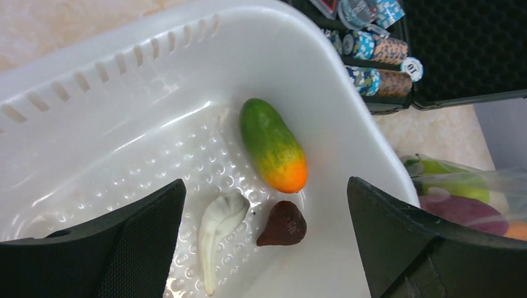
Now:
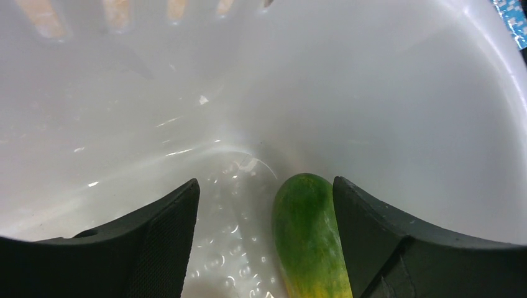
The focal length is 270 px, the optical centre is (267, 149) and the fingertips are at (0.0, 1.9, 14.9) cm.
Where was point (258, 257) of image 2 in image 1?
[243, 166]
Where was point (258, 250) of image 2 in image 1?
[242, 161]
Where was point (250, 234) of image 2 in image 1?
[235, 152]
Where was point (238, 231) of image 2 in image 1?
[228, 152]
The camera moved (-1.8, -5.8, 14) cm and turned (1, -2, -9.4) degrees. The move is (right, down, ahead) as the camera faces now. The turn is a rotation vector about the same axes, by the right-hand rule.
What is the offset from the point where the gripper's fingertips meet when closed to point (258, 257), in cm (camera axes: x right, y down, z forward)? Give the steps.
Match in image 1: (243, 166)
Lens distortion: small
With the camera's turn undone = (243, 166) rotated by (-1, 2, 9.4) degrees = (250, 167)
Parallax in y = 167 - 257 = -90 px
Pixels from centre = 167 - 149 = 18 px
Depth = (focal length * move down - pixels from centre * move ahead) / parallax = (270 * (-5.8) - 18 * 14) / (-90) = (-1566 - 252) / (-90) = -1818 / (-90) = 20.2 cm
Right of the camera = (x - centre x) * depth / focal length = (258 - 267) * 20.2 / 270 = -0.7 cm
Down from the camera = (y - centre y) * depth / focal length = (257 - 149) * 20.2 / 270 = 8.1 cm
From the fingertips = (right, down, depth) - fingertips = (-0.7, 8.1, 20.2) - (0.0, 1.9, 14.9) = (-0.7, 6.2, 5.3) cm
Is that point where the fingertips would close? no
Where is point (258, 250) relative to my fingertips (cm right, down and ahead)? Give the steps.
Match in image 1: (242, 161)
Lens distortion: small
With the camera's turn undone = (242, 161) rotated by (-1, 2, 9.4) degrees = (249, 162)
Parallax in y = 162 - 250 = -88 px
Pixels from centre = 162 - 149 = 13 px
Depth = (focal length * move down - pixels from centre * move ahead) / parallax = (270 * (-5.8) - 13 * 14) / (-88) = (-1566 - 182) / (-88) = -1748 / (-88) = 19.9 cm
Right of the camera = (x - centre x) * depth / focal length = (258 - 267) * 19.9 / 270 = -0.7 cm
Down from the camera = (y - centre y) * depth / focal length = (250 - 149) * 19.9 / 270 = 7.4 cm
From the fingertips = (right, down, depth) - fingertips = (-0.7, 7.4, 19.9) - (0.0, 1.9, 14.9) = (-0.7, 5.5, 5.0) cm
Is that point where the fingertips would close? no
